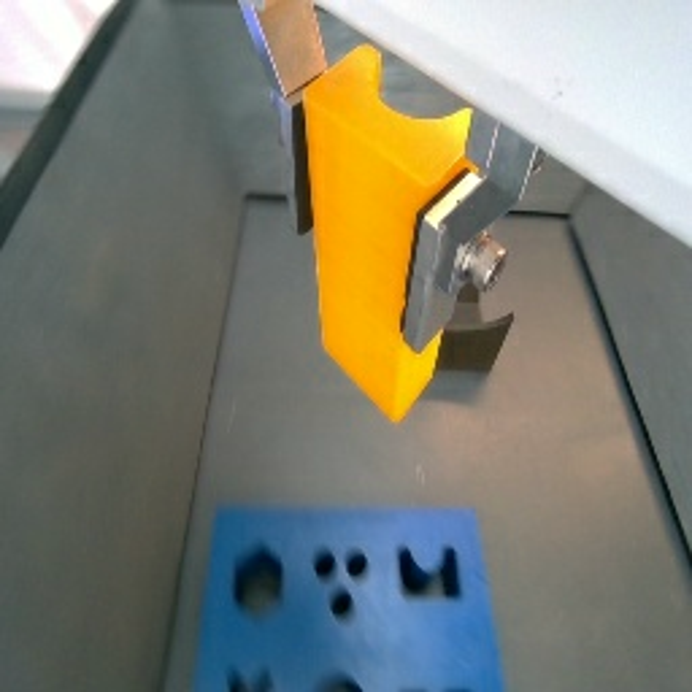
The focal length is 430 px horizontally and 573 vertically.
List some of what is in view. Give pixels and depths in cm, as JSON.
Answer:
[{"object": "board", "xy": [298, 609], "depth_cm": 33.1}, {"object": "block", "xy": [482, 341], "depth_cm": 47.4}]

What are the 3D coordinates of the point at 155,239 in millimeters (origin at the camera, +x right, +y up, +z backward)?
(-202, 91, -466)

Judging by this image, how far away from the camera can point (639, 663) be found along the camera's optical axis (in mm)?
371

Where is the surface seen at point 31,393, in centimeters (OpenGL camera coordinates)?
(-23.6, -2.6, -32.3)

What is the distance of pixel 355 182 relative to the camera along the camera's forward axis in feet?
0.421

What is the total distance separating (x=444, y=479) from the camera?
442 mm

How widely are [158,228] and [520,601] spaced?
47.1 centimetres

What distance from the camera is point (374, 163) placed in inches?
4.67

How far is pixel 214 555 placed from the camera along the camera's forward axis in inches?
13.65

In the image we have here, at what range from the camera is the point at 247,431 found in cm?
45.7

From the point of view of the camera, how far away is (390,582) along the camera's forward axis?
34.4 cm

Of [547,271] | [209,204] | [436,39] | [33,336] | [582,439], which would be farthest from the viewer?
[547,271]

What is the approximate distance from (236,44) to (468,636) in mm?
626

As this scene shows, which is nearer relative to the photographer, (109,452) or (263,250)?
(109,452)

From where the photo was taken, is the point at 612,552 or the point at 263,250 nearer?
the point at 612,552

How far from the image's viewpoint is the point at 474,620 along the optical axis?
334 mm

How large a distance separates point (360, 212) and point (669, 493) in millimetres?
490

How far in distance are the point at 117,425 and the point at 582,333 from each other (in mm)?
545
